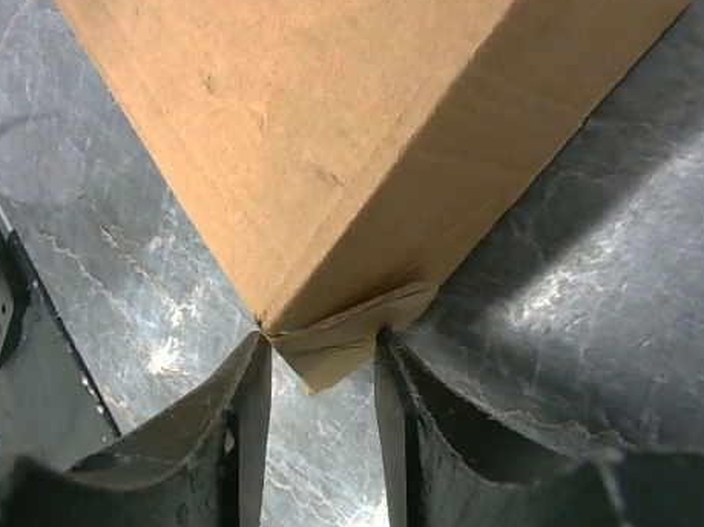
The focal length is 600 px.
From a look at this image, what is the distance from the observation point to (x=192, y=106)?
0.141m

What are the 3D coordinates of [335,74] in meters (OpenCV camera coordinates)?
(-0.003, -0.036, 0.114)

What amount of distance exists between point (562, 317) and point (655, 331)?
0.063 feet

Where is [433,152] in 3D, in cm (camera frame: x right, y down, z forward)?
(1.5, -2.0, 10.9)

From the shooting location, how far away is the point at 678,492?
0.109ft

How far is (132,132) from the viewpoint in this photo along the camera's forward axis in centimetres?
25.6

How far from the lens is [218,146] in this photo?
13.5 cm

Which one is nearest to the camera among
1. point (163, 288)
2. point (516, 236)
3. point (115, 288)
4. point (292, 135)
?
point (292, 135)

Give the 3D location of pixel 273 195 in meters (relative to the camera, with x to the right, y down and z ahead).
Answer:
(-0.016, -0.014, 0.124)

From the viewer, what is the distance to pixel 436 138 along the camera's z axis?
0.107 m

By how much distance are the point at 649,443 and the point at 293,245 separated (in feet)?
0.270

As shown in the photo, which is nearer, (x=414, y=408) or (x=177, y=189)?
(x=414, y=408)

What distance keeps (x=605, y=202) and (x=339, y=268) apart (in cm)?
5.8

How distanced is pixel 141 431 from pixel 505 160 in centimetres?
8.6

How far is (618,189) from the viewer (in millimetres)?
126

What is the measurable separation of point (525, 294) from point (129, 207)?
0.599 ft

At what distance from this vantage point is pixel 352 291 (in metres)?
0.131

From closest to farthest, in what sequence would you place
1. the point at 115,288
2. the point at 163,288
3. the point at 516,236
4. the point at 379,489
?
the point at 516,236 → the point at 379,489 → the point at 163,288 → the point at 115,288

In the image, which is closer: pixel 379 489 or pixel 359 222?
pixel 359 222

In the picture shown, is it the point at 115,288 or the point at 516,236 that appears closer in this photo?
the point at 516,236

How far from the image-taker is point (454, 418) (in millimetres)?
91

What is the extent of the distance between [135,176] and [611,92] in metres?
0.194

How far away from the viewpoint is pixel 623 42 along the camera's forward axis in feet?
0.373
